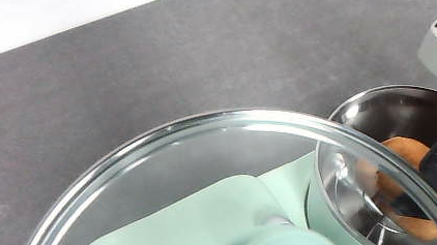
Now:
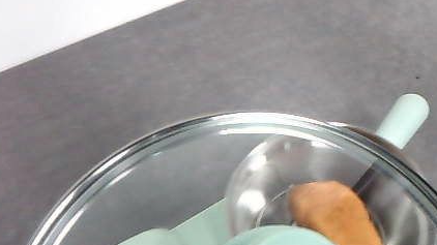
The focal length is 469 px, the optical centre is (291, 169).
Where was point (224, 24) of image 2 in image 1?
out of view
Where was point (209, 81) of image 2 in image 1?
[287, 45]
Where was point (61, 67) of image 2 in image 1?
[150, 23]
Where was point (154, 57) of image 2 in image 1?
[236, 19]
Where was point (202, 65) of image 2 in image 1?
[280, 30]
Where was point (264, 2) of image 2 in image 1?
out of view
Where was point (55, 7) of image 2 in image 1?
out of view
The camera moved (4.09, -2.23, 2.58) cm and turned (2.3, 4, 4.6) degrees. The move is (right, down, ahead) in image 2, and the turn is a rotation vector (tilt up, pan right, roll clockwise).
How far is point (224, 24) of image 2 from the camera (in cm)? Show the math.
In image 1: out of view, so can't triangulate
Estimated depth ≈ 62.6 cm
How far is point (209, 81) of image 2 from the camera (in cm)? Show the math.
In image 1: (287, 45)
Lens distortion: small
Corrected for the turn = (287, 45) rotated by (-2.3, -4, -4.6) degrees = (245, 67)
Disparity in x = 245 - 209 = 36 px
Pixels from centre = 245 - 291 = -46 px
Depth = (focal length * move right - pixels from centre * move ahead) / disparity = (469 * 4.09 - (-46) * 2.58) / 36 = (1918.21 - (-118.68)) / 36 = 2036.89 / 36 = 56.6 cm
